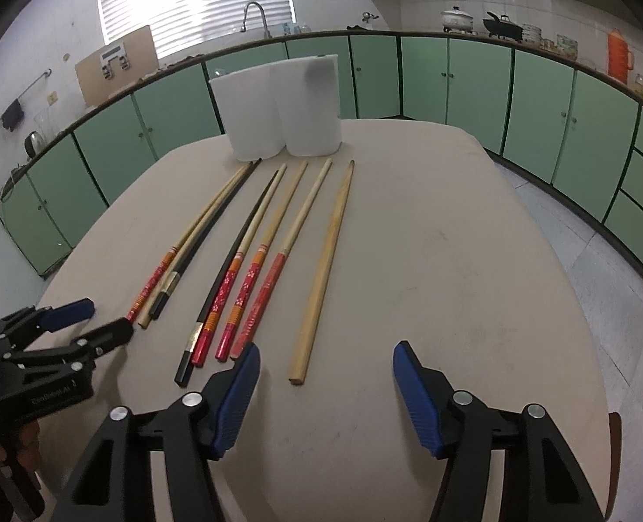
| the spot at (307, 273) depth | 16.9cm |
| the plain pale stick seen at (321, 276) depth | 16.3cm |
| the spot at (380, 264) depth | 16.6cm |
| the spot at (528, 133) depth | 99.7cm |
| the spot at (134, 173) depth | 127.2cm |
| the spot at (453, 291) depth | 14.4cm |
